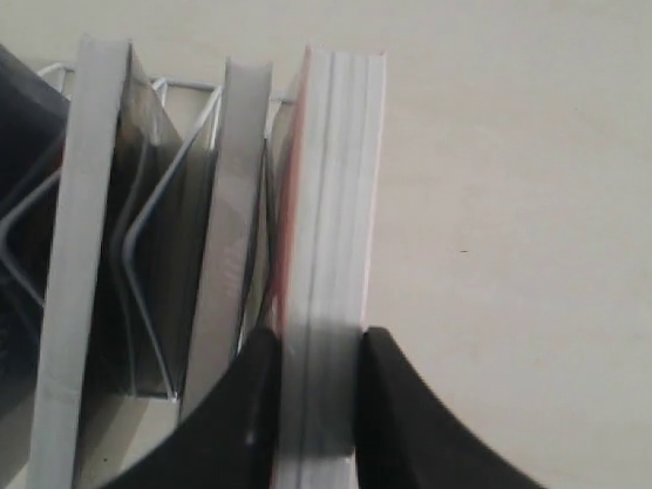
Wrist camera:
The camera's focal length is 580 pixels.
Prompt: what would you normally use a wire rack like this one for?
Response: it keeps things standing upright and tidy.

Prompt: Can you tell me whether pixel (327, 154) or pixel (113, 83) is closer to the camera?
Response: Pixel (327, 154)

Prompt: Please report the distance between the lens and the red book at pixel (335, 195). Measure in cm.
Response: 10.7 centimetres

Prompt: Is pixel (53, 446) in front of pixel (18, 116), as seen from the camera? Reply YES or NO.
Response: YES

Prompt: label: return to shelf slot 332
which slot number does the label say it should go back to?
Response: slot 332

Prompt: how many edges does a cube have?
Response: twelve edges

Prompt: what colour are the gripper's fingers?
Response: the gripper's fingers are black.

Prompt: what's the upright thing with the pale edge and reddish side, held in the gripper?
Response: looks like a book

